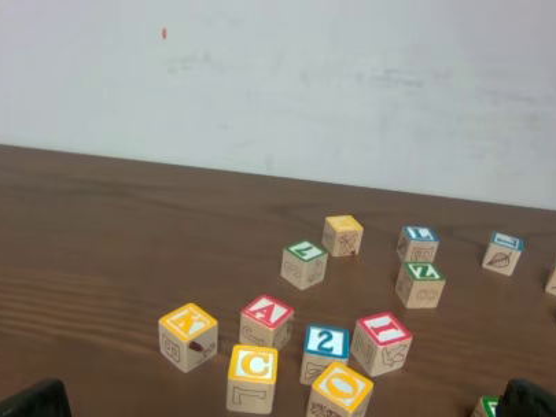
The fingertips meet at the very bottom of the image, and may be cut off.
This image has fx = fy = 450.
(1) Am I to the right of the cube near (x=187, y=327), meaning I should slide left?
Solution: Yes.
(2) What's the forward offset of the cube near (x=187, y=327) from the fingertips along the tool axis?
Solution: Around 178 mm forward.
